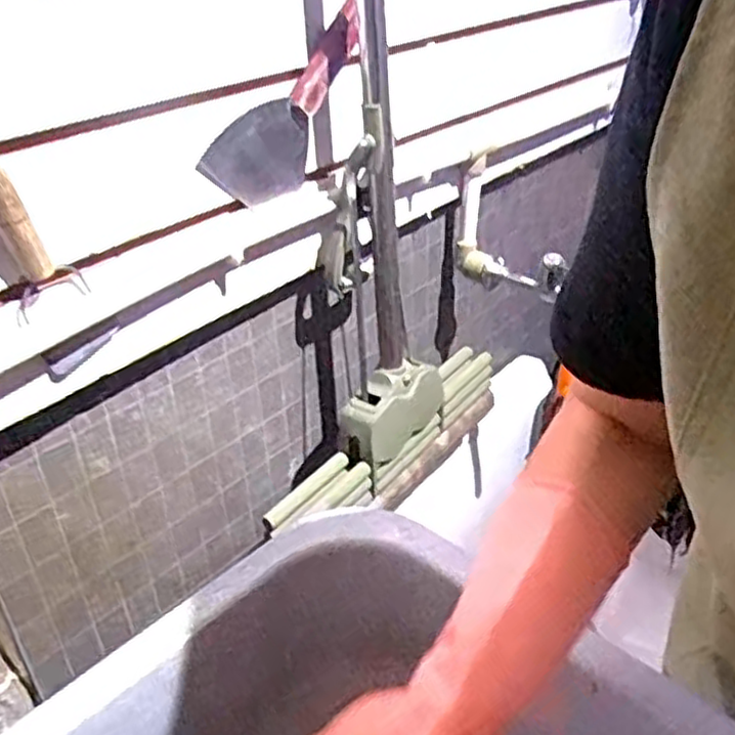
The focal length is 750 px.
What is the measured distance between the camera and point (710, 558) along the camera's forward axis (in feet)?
1.077

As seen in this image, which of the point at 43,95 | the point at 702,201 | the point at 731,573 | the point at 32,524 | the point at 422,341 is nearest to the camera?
the point at 702,201

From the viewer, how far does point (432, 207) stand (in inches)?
35.72

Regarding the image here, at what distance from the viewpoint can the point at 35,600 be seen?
0.665 metres

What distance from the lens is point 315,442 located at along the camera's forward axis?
35.36 inches

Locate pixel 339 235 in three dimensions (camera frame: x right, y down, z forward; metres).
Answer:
(-0.027, -0.129, 0.737)

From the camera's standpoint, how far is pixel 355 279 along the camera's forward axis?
30.49 inches

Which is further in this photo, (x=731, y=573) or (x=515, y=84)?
(x=515, y=84)

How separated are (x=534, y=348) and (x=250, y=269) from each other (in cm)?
69.4

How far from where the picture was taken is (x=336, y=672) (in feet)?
2.041

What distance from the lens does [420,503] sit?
43.19 inches

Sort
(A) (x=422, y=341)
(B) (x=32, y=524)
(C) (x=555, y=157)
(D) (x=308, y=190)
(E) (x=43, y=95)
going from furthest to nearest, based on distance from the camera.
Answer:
(C) (x=555, y=157), (A) (x=422, y=341), (D) (x=308, y=190), (B) (x=32, y=524), (E) (x=43, y=95)

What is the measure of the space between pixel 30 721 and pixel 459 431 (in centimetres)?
59.2

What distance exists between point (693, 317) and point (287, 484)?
658 millimetres

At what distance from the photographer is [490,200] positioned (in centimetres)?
106.5

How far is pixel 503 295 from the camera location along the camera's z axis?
114.6 centimetres

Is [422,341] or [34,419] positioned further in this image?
[422,341]

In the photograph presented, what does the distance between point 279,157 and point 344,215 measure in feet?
0.267

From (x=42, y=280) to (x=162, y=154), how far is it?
7.37 inches

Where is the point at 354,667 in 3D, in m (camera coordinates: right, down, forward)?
(-0.010, 0.249, 0.630)

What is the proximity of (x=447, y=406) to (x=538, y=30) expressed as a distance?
0.604 m

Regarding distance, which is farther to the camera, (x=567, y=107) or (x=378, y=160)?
(x=567, y=107)

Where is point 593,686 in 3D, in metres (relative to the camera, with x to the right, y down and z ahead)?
(0.143, 0.202, 0.479)
